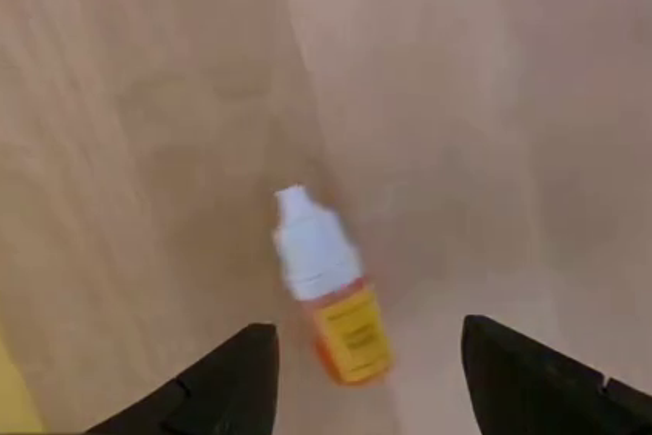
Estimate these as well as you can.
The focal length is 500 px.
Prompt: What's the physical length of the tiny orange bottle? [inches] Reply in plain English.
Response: Somewhere around 1.9 in.

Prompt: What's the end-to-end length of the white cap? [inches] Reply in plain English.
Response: 1.0 in, roughly.

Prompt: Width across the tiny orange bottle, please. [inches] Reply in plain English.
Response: I'd estimate 0.6 in.

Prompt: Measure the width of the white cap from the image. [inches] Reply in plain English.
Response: I'd put it at 0.6 in.

